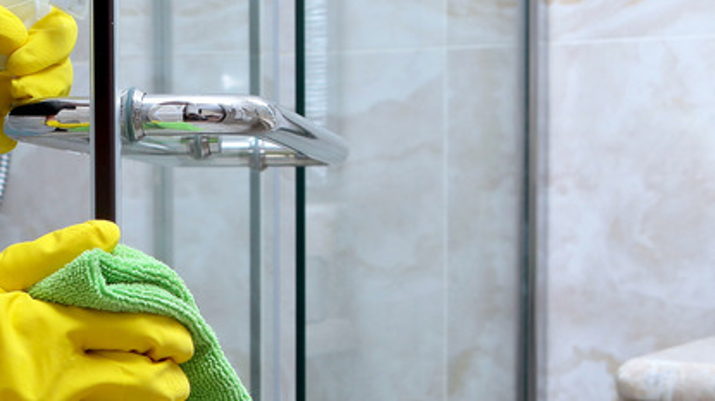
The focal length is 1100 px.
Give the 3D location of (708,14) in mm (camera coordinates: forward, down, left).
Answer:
(1259, -212, -401)

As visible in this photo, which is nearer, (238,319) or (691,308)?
(238,319)

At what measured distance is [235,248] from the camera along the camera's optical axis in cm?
63

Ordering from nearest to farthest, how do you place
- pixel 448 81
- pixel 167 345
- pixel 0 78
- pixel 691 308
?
pixel 167 345
pixel 0 78
pixel 448 81
pixel 691 308

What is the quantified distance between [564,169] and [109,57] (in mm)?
927

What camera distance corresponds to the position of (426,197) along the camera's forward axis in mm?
998

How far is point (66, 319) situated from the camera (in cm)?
42

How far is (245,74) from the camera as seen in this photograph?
611 millimetres

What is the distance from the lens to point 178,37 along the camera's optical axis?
1.93 ft

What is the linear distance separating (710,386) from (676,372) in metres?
0.03

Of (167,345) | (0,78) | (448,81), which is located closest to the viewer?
(167,345)

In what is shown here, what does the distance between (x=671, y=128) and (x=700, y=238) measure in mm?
131

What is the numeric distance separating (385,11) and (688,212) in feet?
1.88

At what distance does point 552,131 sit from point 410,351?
17.7 inches

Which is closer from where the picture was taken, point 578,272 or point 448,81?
point 448,81

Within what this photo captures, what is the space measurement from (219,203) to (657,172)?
2.56 ft

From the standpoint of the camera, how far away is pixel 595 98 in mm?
1303

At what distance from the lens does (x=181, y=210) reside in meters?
0.61

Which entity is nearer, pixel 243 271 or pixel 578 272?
pixel 243 271

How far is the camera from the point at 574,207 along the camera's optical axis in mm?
1311

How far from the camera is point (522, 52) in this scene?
1.28 m

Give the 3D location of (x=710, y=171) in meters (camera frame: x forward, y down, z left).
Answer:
(1.26, -0.03, -0.40)

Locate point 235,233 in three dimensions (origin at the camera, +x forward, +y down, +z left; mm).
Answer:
(629, 19, 70)
